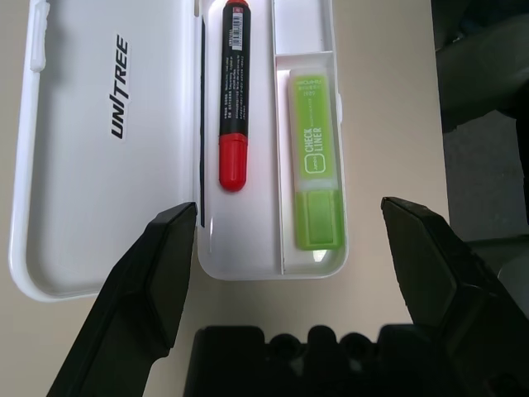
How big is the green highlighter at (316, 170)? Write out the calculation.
Real size ≈ 10.9 cm
Edges: (312, 70), (320, 249)
Size in the image = √((320 - 312)² + (249 - 70)²) = 179 px
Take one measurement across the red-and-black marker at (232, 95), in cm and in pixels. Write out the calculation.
Real size ≈ 1.6 cm
Edges: (220, 95), (248, 96)
Size in the image = √((248 - 220)² + (96 - 95)²) = 28 px
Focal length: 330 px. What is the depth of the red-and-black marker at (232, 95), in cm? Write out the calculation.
Distance = focal length · real size / size in the image = 330 · 1.6 / 28 = 18.9 cm
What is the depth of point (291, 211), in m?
0.19
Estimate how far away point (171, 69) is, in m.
0.19
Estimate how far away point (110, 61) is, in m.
0.15
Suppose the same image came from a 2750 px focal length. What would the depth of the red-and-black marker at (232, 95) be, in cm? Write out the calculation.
Distance = focal length · real size / size in the image = 2750 · 1.6 / 28 = 157.1 cm
